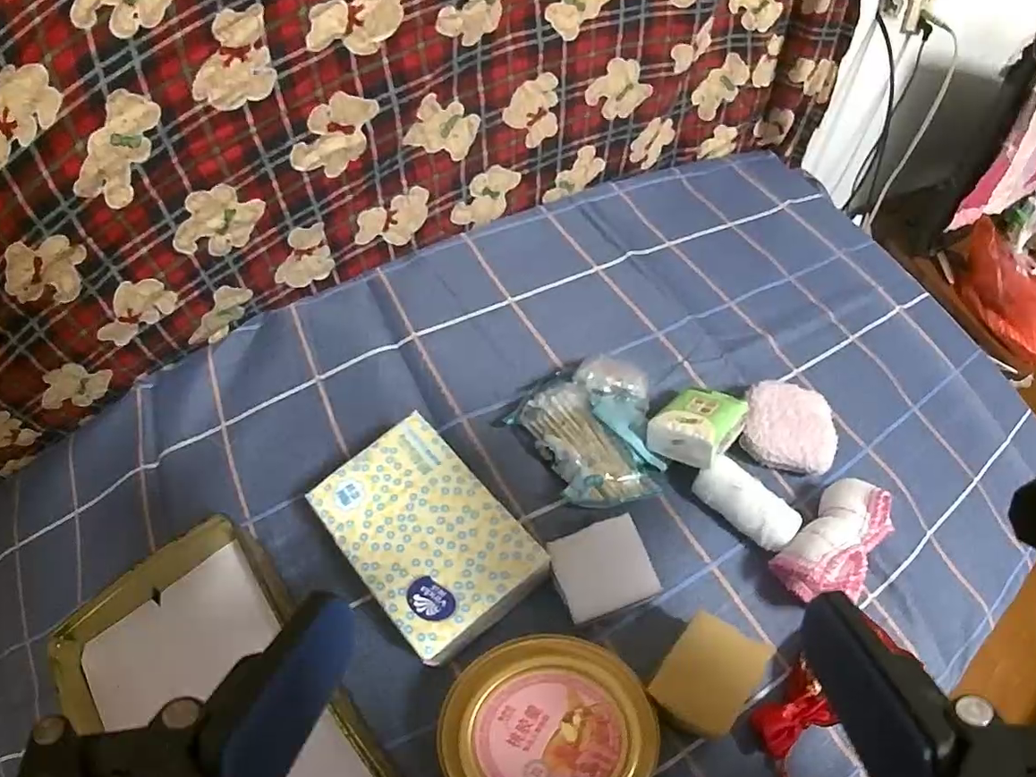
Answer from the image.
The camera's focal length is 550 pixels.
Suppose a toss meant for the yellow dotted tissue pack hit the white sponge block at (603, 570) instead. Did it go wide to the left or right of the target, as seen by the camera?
right

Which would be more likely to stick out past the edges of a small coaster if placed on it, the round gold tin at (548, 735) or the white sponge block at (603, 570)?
the round gold tin

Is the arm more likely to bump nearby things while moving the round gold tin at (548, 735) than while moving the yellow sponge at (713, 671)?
yes

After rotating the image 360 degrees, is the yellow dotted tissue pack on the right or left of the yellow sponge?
left

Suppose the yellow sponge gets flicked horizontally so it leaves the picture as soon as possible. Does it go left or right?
right

